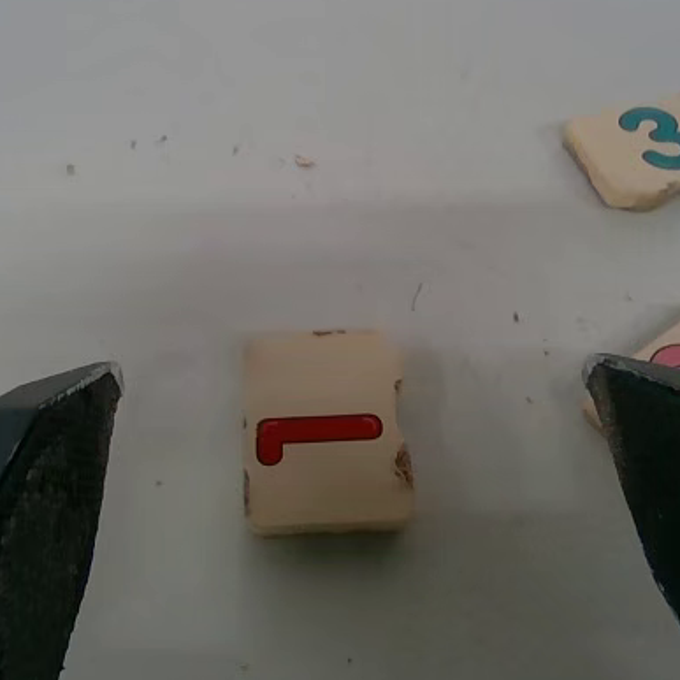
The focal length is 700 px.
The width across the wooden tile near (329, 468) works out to 2.5 cm.
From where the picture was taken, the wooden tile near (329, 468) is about 11.0 cm away.
